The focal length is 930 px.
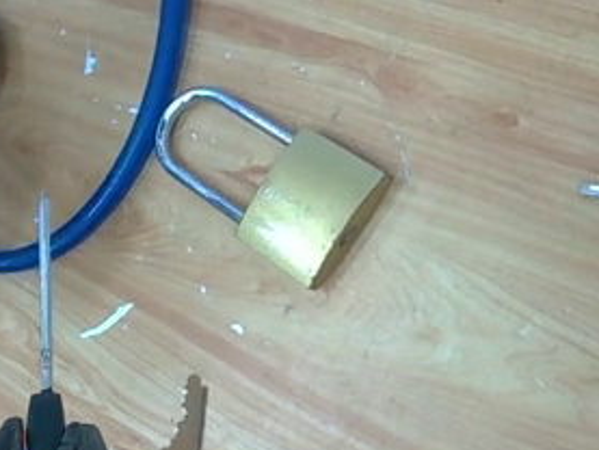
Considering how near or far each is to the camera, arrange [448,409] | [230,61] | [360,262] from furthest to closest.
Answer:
[230,61] → [360,262] → [448,409]

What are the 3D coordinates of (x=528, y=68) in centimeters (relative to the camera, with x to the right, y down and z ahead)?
(8.6, -6.0, 40.0)

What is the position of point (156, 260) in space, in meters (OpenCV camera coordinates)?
(-0.069, 0.017, 0.449)

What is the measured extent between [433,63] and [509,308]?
10.7 cm

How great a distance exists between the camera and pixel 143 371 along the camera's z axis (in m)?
0.441

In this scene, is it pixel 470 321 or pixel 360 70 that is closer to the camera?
pixel 470 321

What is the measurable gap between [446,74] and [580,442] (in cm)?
15.6

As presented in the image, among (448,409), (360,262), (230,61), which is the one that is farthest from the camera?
(230,61)

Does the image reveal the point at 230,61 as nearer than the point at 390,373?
No

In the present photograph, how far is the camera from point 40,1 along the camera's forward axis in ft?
1.671

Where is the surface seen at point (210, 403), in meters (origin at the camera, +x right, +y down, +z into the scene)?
(-0.041, 0.082, 0.424)

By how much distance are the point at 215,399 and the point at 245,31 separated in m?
0.173

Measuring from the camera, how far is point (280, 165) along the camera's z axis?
1.362 feet

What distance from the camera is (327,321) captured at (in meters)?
0.411

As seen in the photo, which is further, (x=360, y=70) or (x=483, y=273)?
(x=360, y=70)

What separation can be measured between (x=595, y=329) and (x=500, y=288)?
3.7 cm

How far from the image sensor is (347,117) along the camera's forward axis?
426 mm

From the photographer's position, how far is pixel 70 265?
469 mm

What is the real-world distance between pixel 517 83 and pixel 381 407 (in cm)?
14.0

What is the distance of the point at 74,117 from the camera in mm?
485

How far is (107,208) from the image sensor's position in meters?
0.459

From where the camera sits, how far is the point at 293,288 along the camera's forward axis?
42.0cm

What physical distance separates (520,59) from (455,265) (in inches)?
3.33
